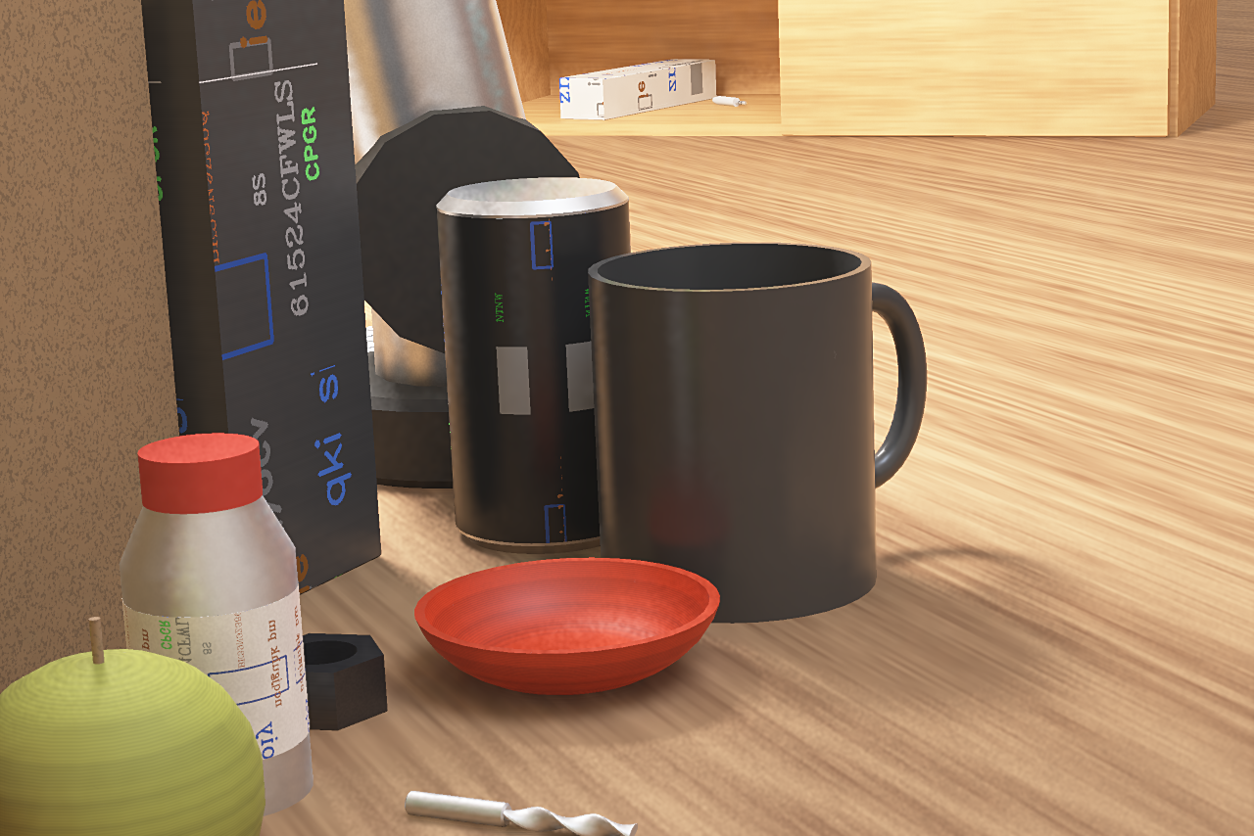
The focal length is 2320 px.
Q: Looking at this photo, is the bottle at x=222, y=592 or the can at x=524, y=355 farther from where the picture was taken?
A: the can
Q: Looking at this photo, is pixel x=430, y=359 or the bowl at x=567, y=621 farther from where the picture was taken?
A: pixel x=430, y=359
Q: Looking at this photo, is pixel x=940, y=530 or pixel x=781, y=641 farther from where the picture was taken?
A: pixel x=940, y=530
